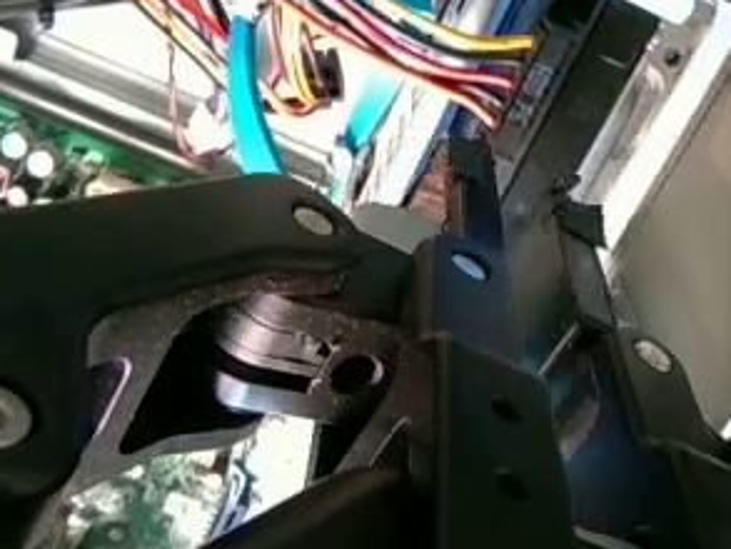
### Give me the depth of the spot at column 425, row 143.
7.3 in.

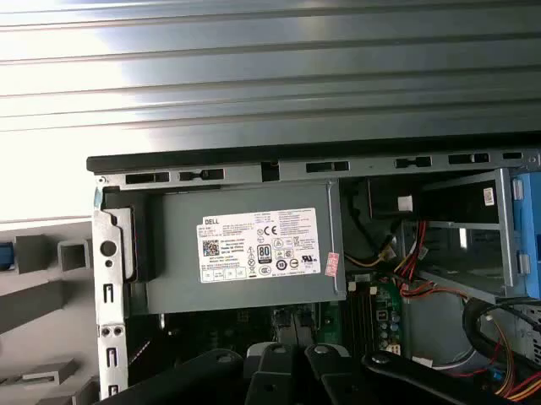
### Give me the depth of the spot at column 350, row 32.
15.0 in.

